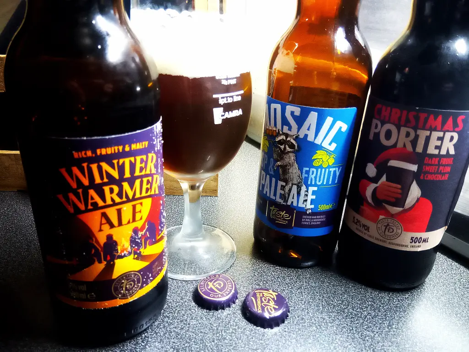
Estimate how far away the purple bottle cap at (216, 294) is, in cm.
26.3
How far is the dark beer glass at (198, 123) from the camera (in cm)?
26.5
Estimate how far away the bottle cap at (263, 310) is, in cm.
25.2
